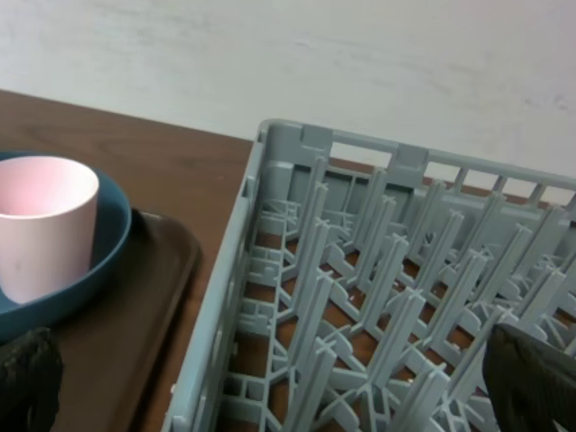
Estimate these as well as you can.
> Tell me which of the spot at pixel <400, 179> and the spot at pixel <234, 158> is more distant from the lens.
the spot at pixel <234, 158>
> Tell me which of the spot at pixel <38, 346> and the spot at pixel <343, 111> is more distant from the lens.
the spot at pixel <343, 111>
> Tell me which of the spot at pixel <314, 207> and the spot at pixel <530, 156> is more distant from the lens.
the spot at pixel <530, 156>
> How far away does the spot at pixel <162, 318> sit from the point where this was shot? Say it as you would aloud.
thirty-one centimetres
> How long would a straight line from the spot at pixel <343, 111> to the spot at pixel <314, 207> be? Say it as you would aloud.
twenty-five centimetres
